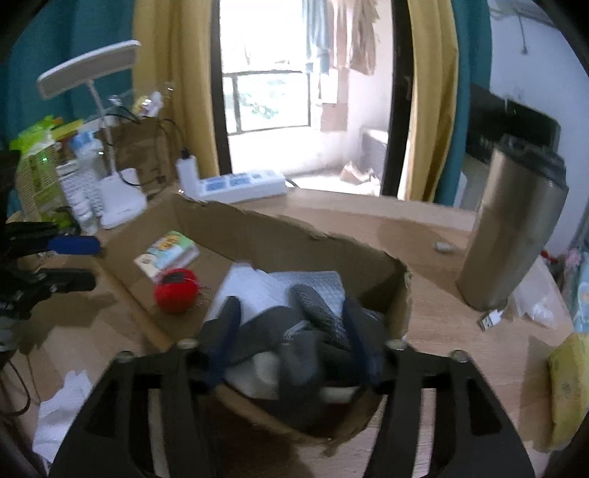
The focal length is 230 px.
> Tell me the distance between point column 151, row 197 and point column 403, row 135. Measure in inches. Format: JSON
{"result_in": 43.0}
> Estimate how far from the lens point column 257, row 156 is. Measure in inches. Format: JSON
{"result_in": 85.1}
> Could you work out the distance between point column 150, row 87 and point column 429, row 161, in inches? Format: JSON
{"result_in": 35.8}
